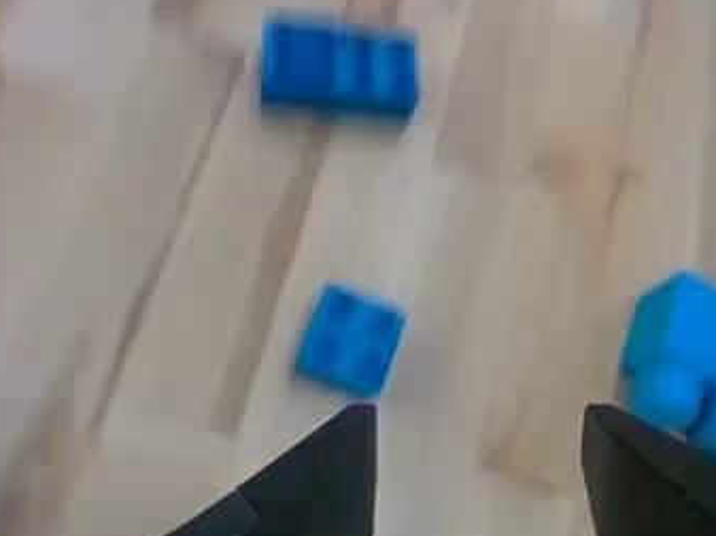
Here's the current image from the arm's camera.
### Is the small blue block at (x=345, y=356) thinner than 13 mm in width? Answer yes or no.
No

### What is the camera-frame offset (left/right, up/down, forward/back) of the blue brick at (x=341, y=69) relative to the small blue block at (x=345, y=356)? Measure in millimeters. No need to be exact. Positive means right and up and forward.
[-6, 112, 36]

### Would the blue brick at (x=341, y=69) be too wide for fingers opened to 70 mm? Answer yes or no.
No

